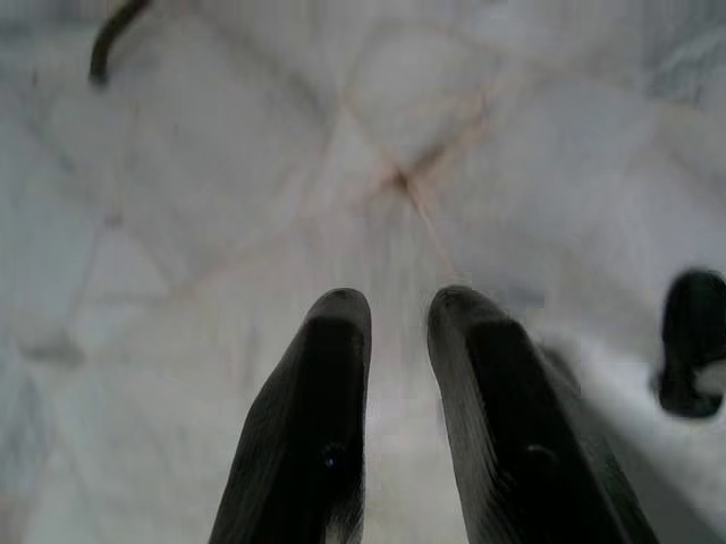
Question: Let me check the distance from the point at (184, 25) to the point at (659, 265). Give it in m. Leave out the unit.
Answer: 0.87

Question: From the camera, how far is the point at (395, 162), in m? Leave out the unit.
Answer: 0.68

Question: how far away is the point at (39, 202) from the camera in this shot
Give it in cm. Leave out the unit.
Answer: 85

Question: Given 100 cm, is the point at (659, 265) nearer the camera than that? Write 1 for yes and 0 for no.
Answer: 1

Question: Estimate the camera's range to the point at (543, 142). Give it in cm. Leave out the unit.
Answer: 65

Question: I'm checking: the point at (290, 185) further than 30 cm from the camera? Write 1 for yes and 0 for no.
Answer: 1

